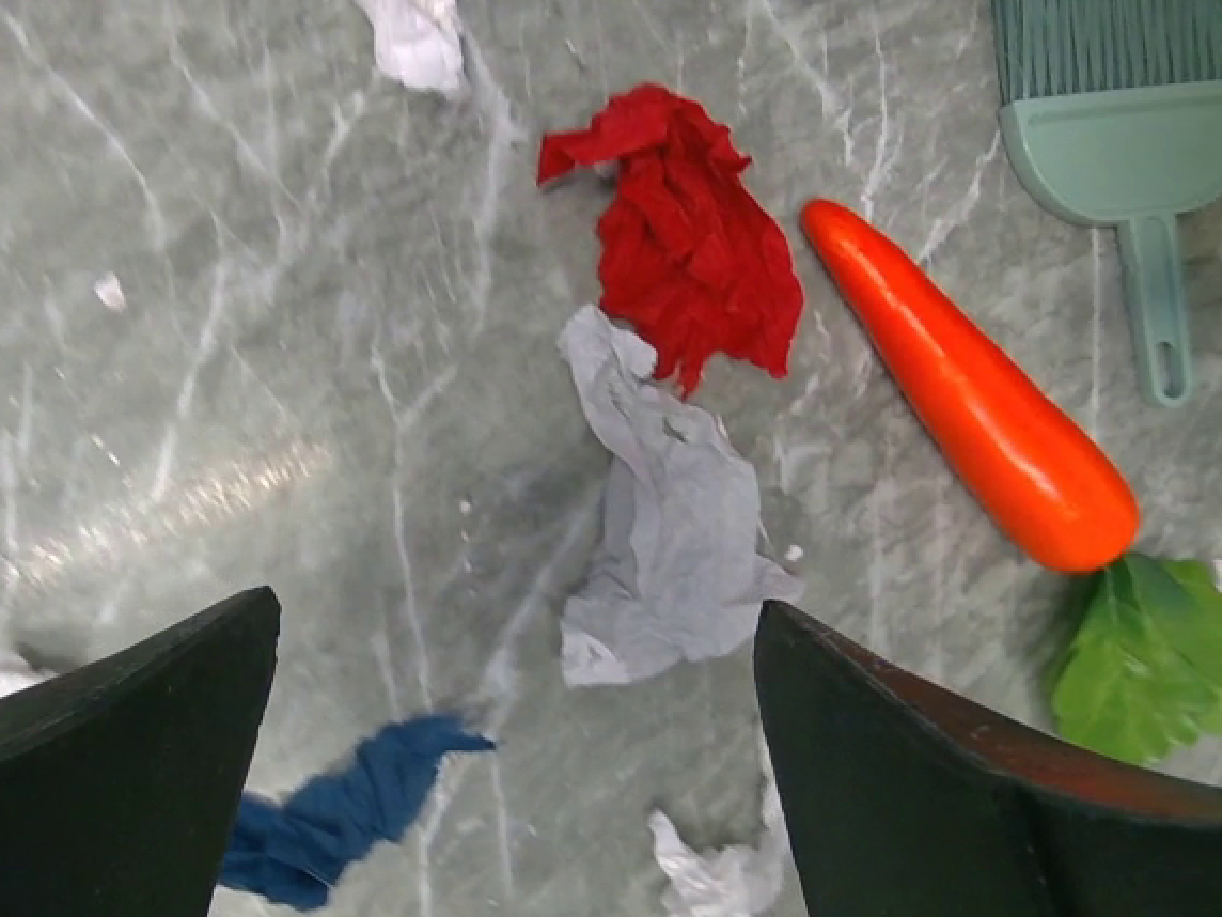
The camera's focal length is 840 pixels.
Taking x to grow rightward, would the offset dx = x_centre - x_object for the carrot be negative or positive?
negative
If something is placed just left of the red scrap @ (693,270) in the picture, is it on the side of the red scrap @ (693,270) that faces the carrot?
no
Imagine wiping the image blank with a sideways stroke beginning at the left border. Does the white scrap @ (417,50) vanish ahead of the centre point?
yes
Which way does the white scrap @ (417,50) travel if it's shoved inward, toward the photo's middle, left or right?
right
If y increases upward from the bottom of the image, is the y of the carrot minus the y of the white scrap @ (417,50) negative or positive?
negative
